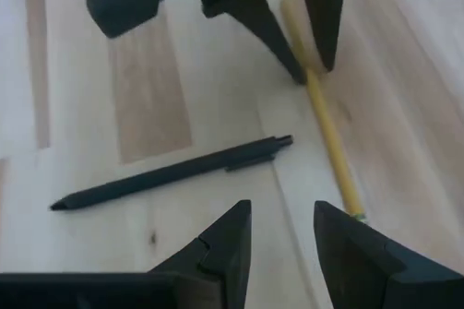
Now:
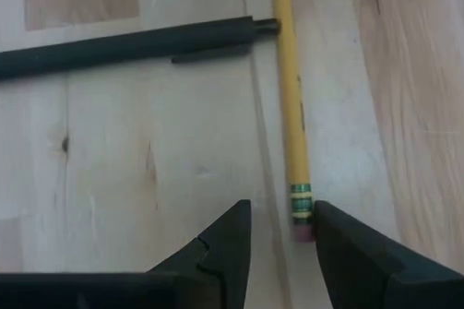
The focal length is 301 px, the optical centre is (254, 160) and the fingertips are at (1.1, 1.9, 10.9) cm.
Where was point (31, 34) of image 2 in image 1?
[123, 168]
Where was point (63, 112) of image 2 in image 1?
[149, 217]
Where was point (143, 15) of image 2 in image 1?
[199, 144]
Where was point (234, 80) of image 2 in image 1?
[266, 178]
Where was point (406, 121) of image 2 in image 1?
[383, 188]
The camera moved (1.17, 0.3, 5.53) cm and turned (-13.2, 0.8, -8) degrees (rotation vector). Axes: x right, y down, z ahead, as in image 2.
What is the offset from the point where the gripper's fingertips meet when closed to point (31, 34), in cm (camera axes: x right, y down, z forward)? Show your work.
Same point in image 1: (123, 168)
Lens distortion: small
With the camera's turn undone = (123, 168) rotated by (13.2, -0.8, 8) degrees = (119, 78)
Disparity in x = 119 - 31 = 88 px
Pixels from centre = 119 - 254 = -135 px
Depth = (focal length * move right - pixels from centre * move ahead) / disparity = (301 * 1.17 - (-135) * 5.53) / 88 = (352.17 - (-746.55)) / 88 = 1098.72 / 88 = 12.5 cm
Right of the camera ≈ -9.4 cm
Down from the camera ≈ -5.3 cm
Offset = (right, down, depth) - fingertips = (-9.4, -5.3, 12.5) - (1.1, 1.9, 10.9) = (-10.5, -7.2, 1.6) cm
Is that point where the fingertips would close? no
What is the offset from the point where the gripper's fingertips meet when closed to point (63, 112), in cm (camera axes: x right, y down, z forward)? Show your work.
Same point in image 1: (149, 217)
Lens distortion: small
With the camera's turn undone = (149, 217) rotated by (13.2, -0.8, 8) degrees = (143, 132)
Disparity in x = 143 - 63 = 80 px
Pixels from centre = 143 - 254 = -111 px
Depth = (focal length * move right - pixels from centre * move ahead) / disparity = (301 * 1.17 - (-111) * 5.53) / 80 = (352.17 - (-613.83)) / 80 = 966 / 80 = 12.1 cm
Right of the camera = (x - centre x) * depth / focal length = (63 - 254) * 12.1 / 301 = -7.7 cm
Down from the camera = (y - centre y) * depth / focal length = (112 - 160) * 12.1 / 301 = -1.9 cm
Offset = (right, down, depth) - fingertips = (-7.7, -1.9, 12.1) - (1.1, 1.9, 10.9) = (-8.8, -3.8, 1.2) cm
Is that point where the fingertips would close? no
